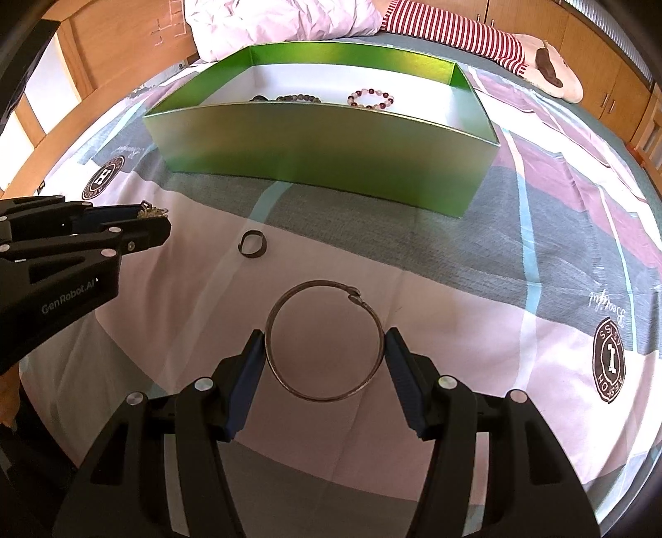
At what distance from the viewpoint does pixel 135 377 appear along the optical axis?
123mm

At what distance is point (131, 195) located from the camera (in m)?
0.200

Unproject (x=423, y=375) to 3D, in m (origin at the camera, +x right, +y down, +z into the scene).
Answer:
(0.034, 0.037, 0.079)

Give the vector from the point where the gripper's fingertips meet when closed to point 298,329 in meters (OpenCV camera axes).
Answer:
(-0.017, -0.003, 0.012)

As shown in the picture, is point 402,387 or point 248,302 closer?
point 402,387

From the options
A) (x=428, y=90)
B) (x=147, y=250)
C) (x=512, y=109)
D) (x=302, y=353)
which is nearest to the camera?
(x=302, y=353)

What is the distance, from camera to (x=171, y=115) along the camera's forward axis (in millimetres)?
145

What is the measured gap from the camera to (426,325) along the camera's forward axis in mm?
139

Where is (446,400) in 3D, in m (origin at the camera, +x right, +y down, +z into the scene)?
(0.037, 0.041, 0.066)

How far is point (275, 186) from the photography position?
192 mm

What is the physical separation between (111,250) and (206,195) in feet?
0.437

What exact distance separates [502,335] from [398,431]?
8.9 centimetres

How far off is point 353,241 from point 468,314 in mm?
89

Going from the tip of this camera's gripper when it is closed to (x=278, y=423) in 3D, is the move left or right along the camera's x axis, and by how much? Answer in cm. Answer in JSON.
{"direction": "left", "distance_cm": 2.7}

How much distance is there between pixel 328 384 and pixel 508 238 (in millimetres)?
173

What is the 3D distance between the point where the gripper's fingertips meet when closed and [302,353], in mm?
18

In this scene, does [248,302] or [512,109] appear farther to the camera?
[512,109]

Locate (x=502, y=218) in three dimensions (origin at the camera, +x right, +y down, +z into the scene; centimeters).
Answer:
(14.7, -4.3, 17.5)

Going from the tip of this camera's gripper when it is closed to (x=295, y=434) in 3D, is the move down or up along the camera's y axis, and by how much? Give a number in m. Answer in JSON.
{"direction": "down", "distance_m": 0.050}

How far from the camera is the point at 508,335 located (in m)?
0.131

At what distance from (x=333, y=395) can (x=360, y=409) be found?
0.017m

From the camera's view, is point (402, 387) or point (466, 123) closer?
point (402, 387)

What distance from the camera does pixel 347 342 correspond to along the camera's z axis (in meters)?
0.136

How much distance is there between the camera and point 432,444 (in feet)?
0.348

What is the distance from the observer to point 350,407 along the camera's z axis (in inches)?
4.71

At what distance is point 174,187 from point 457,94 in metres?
0.304

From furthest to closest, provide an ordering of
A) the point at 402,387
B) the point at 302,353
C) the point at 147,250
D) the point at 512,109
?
the point at 512,109 > the point at 147,250 > the point at 302,353 > the point at 402,387
